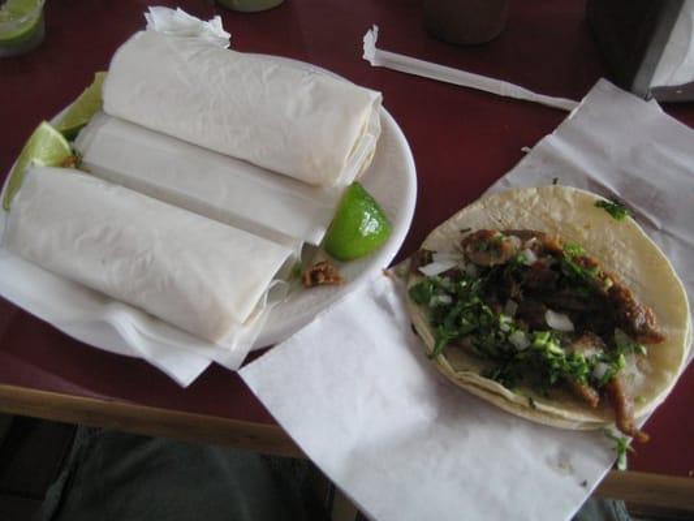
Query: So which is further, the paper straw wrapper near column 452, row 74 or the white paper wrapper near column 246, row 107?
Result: The paper straw wrapper
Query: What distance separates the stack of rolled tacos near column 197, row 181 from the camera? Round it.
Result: About 53 cm
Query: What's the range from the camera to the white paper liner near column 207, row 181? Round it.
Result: About 53 cm
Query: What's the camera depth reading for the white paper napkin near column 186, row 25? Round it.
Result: About 60 cm
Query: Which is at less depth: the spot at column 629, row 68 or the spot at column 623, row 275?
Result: The spot at column 623, row 275
